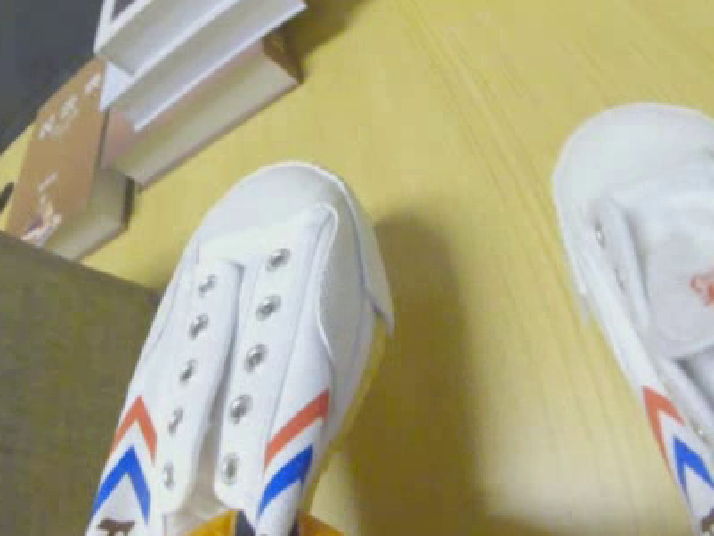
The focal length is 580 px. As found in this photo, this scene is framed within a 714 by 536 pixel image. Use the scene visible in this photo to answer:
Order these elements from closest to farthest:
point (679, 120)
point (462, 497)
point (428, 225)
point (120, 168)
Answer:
point (679, 120)
point (462, 497)
point (428, 225)
point (120, 168)

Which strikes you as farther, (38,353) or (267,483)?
(38,353)

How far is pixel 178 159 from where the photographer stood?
0.433m

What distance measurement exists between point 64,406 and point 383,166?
0.225 metres

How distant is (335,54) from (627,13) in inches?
8.00

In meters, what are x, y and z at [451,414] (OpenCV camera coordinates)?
(0.042, 0.071, 0.243)

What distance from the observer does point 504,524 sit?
20.8 cm

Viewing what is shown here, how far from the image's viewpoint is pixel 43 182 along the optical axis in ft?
1.634

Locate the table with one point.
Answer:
(543, 38)

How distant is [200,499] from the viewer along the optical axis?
0.136m

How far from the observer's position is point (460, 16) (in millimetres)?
333

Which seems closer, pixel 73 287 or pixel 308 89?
pixel 73 287

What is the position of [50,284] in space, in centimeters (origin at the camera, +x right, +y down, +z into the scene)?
(-16.3, 0.9, 28.2)

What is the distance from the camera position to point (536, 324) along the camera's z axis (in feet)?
0.783

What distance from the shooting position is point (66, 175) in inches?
18.28

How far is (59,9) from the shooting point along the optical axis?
0.734 m

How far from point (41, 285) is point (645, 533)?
0.310 metres

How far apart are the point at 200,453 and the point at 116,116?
40.8 centimetres
